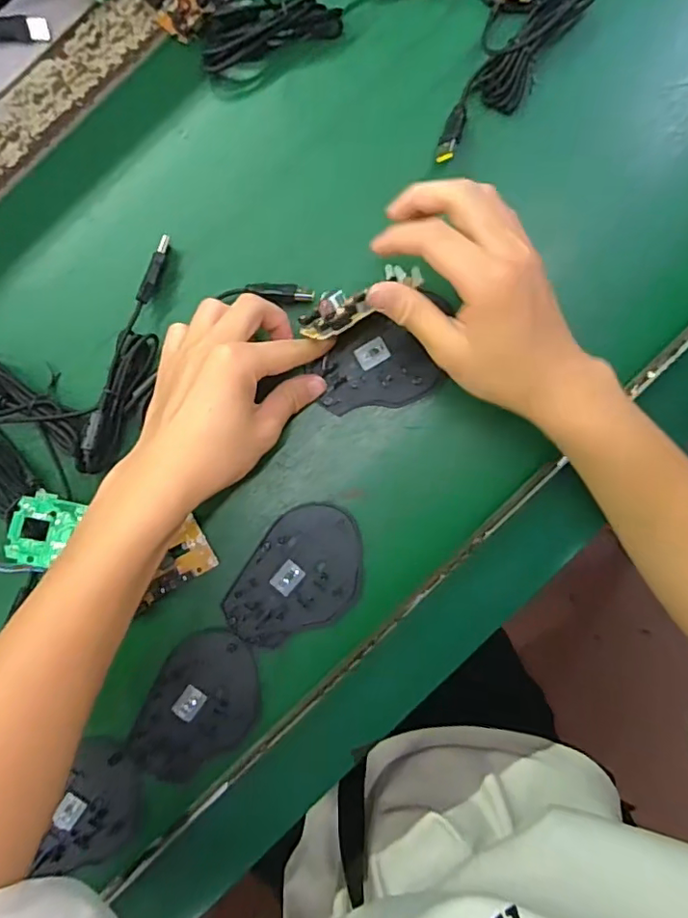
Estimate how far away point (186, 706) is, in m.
0.372
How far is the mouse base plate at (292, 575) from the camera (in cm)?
38.3
